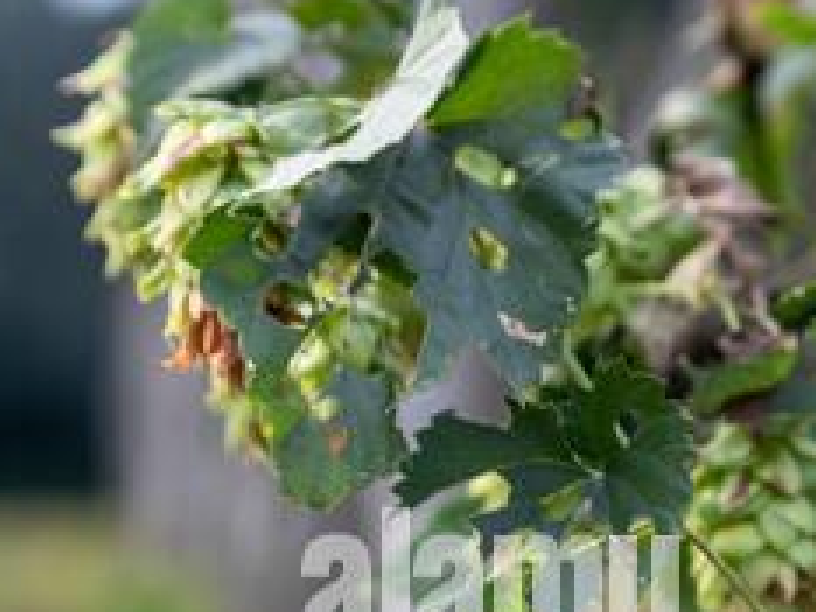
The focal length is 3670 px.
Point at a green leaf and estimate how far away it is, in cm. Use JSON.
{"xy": [572, 456], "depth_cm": 57.5}
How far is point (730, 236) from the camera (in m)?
0.654
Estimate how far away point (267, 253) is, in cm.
56.5
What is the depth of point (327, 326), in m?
0.563
